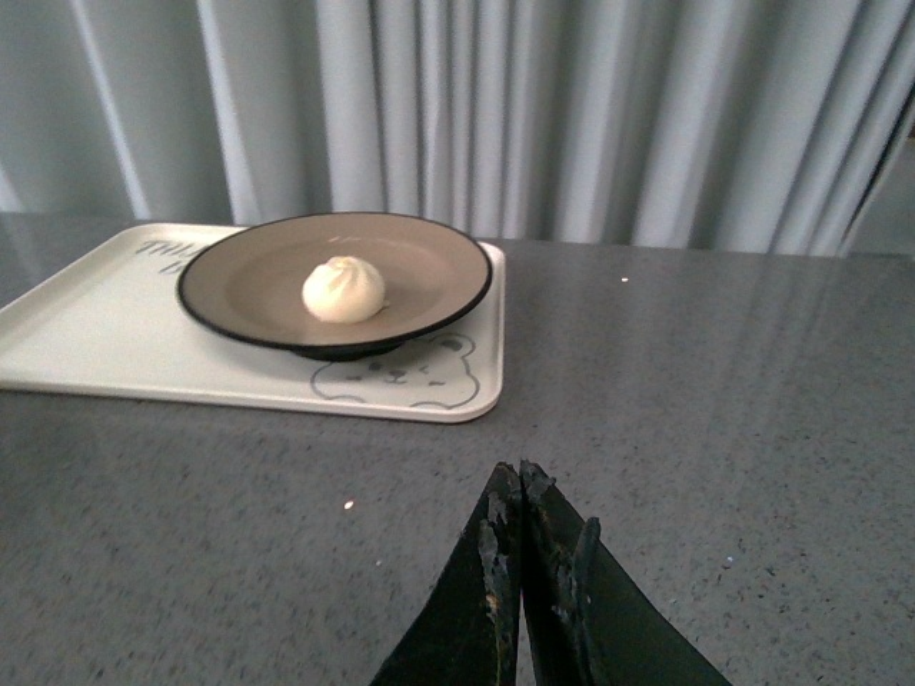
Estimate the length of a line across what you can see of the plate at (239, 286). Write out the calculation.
Real size: about 21.8 cm
Edges: (177, 287), (488, 287)
Size in pixels = 488 - 177 = 311 px
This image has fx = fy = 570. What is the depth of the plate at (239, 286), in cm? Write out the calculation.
Distance from the camera = focal length * real size / size in pixels = 570 * 21.8 / 311 = 40.0 cm
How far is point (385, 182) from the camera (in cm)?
61.1
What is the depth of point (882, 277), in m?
0.57
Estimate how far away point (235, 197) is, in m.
0.63
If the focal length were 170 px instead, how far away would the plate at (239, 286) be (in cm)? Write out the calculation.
Distance from the camera = focal length * real size / size in pixels = 170 * 21.8 / 311 = 11.9 cm
